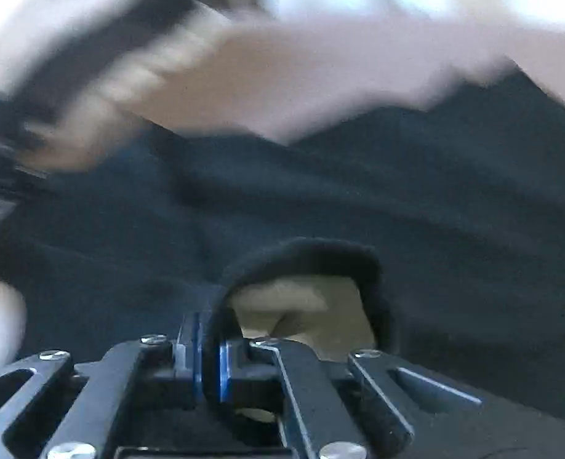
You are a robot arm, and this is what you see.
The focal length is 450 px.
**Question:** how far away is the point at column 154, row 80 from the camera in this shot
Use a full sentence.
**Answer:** The image puts the point at column 154, row 80 at a depth of 56.9 centimeters.

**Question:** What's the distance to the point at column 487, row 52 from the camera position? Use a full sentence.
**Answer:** In camera coordinates, the point at column 487, row 52 has a depth of 51.7 centimeters.

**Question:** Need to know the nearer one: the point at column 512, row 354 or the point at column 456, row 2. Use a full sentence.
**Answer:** From the camera's viewpoint, the closer of the point at column 512, row 354 and the point at column 456, row 2 is the point at column 512, row 354.

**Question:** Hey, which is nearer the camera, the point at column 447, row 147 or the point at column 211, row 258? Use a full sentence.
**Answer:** The nearer to the camera, of the point at column 447, row 147 and the point at column 211, row 258, is the point at column 211, row 258.

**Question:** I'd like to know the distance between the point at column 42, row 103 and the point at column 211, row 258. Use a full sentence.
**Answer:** The estimated distance from the point at column 211, row 258 to the point at column 42, row 103 is 31.0 centimeters.

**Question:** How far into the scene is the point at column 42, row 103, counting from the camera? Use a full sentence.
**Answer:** The point at column 42, row 103 sits 44.3 centimeters from the camera.

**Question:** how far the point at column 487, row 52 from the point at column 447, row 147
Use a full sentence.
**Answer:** The Euclidean distance from the point at column 487, row 52 to the point at column 447, row 147 measures 28.1 centimeters.

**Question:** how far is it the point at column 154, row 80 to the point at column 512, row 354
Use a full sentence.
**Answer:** A straight line from the point at column 154, row 80 to the point at column 512, row 354 would be 52.8 centimeters long.

